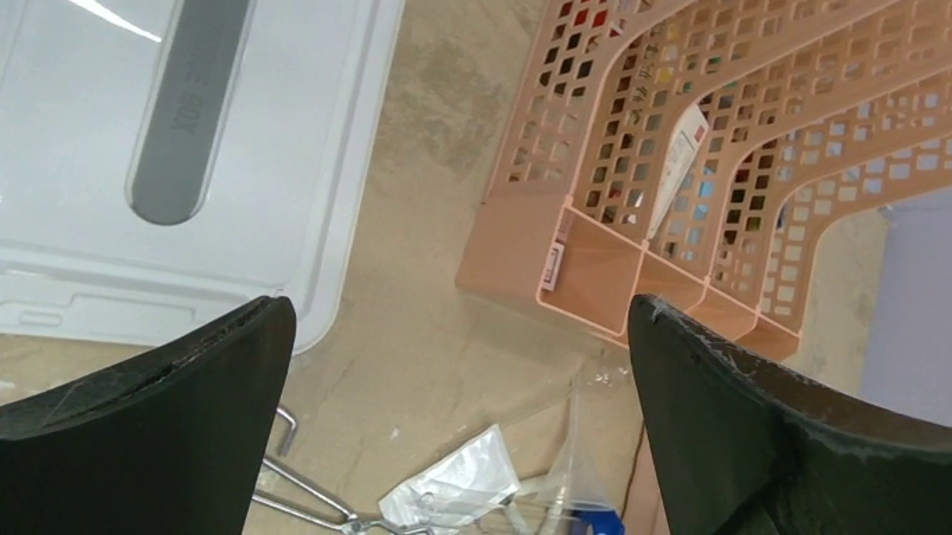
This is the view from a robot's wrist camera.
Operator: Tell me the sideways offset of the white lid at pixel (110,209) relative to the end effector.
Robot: 0.177 m to the left to line up with the white lid at pixel (110,209).
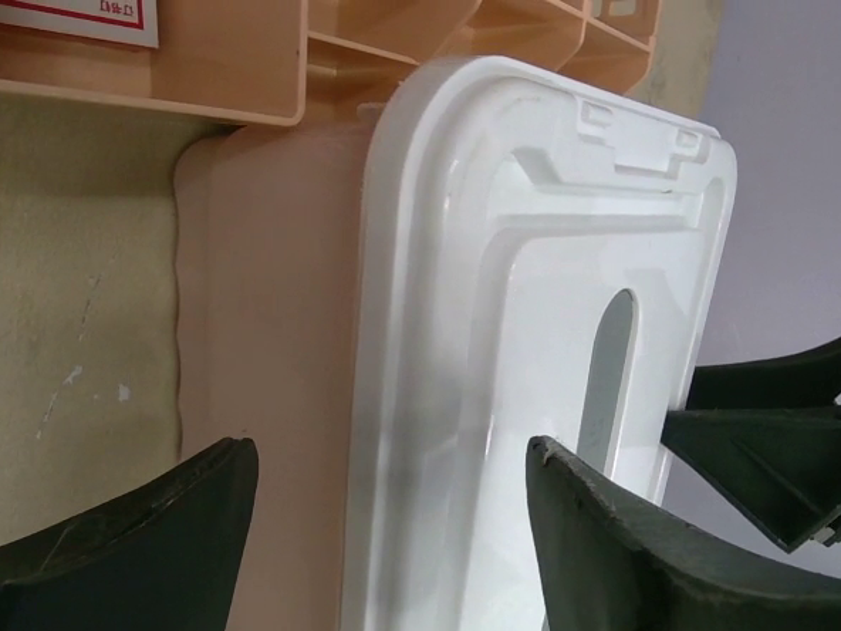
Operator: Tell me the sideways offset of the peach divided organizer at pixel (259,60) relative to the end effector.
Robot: 0.040 m to the left to line up with the peach divided organizer at pixel (259,60).
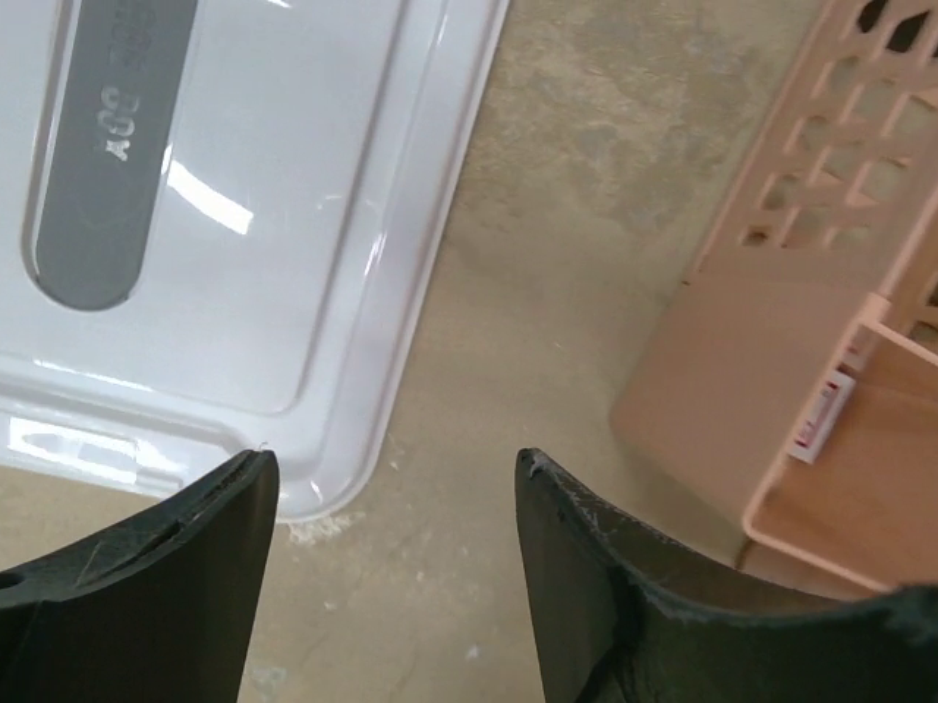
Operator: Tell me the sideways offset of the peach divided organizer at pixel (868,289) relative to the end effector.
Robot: 0.118 m to the right to line up with the peach divided organizer at pixel (868,289).
